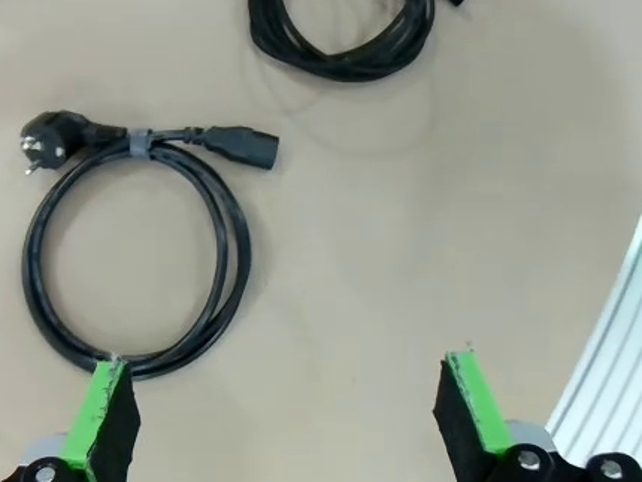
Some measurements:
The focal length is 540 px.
Depth-wise, the spot at pixel 539,360 or the spot at pixel 100,434: which comes first?

The spot at pixel 100,434.

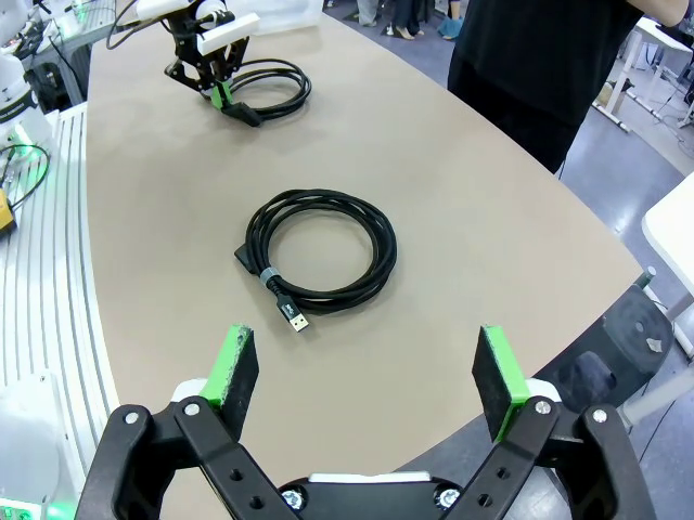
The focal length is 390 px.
Depth-wise, the spot at pixel 104,51 or the spot at pixel 264,364: which comes first?

The spot at pixel 264,364.

